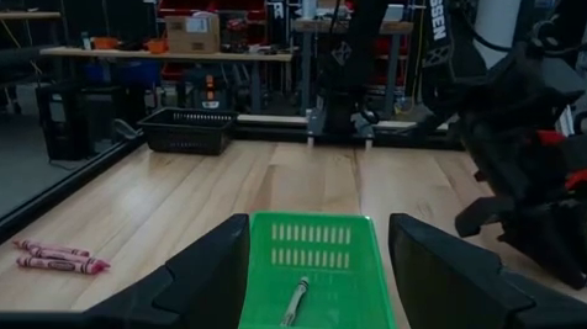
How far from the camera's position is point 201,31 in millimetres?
2550

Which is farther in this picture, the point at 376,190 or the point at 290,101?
the point at 290,101

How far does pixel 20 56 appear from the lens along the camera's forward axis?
307.7cm

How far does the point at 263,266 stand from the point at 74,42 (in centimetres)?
312.6

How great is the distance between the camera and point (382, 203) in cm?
52.5

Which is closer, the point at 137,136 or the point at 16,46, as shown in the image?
the point at 137,136

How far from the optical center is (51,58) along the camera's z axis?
2.830 metres

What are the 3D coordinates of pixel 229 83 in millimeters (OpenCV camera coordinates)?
(-464, -594, 2912)

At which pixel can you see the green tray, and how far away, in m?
(313, 308), 0.343 m

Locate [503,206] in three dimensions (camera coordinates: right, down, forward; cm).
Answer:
(19.4, 3.9, 36.8)

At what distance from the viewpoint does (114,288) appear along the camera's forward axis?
356 millimetres

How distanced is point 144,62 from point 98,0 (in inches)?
45.35

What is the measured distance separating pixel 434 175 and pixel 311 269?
1.064 ft

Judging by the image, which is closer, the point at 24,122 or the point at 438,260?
the point at 438,260

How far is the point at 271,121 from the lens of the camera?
0.815 metres

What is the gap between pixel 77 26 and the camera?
3.632 meters

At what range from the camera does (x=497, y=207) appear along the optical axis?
1.203 ft

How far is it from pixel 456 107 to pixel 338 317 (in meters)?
0.275
